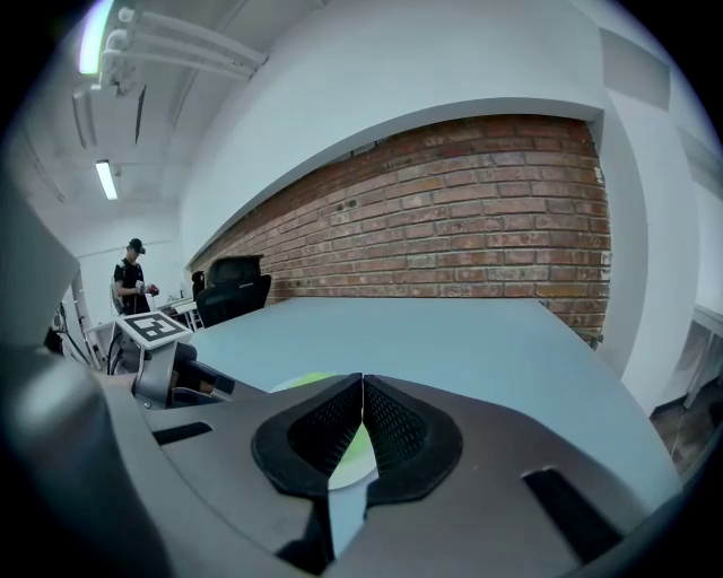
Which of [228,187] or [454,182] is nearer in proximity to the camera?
[454,182]

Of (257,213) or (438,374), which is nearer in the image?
(438,374)

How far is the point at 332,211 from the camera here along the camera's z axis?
0.764 meters

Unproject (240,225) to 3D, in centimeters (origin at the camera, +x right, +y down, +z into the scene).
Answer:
(-106.4, -55.7, 124.0)

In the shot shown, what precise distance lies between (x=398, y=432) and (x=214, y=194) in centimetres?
206.4

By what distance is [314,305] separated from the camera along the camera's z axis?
0.768 m

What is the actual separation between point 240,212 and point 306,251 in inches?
27.48

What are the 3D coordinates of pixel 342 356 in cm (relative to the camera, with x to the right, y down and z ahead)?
(-4.1, 13.8, 33.7)

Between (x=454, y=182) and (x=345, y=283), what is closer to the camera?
(x=454, y=182)

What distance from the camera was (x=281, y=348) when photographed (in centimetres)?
39.5

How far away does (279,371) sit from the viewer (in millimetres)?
298

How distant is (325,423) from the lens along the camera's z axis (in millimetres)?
70

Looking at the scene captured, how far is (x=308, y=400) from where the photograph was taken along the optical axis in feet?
0.238

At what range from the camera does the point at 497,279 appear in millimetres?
496

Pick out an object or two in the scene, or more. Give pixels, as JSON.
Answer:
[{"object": "person", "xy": [132, 282]}, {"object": "green vegetable", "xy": [354, 449]}]

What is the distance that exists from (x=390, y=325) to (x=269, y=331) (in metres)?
0.390

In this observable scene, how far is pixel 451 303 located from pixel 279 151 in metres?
1.060

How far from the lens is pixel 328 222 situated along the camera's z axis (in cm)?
79.1
